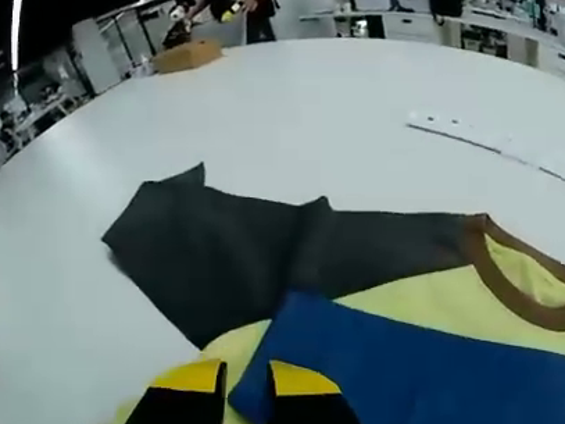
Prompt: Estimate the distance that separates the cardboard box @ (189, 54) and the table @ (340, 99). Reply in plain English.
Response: It comes to 29.7 inches.

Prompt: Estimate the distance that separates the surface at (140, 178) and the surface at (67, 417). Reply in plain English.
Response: It comes to 12.2 inches.

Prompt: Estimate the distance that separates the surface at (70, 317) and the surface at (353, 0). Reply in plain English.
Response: It comes to 96.6 inches.

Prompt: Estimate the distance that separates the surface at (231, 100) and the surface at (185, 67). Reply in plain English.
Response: It comes to 24.2 inches.

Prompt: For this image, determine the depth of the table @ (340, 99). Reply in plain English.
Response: Maybe 16.9 inches.

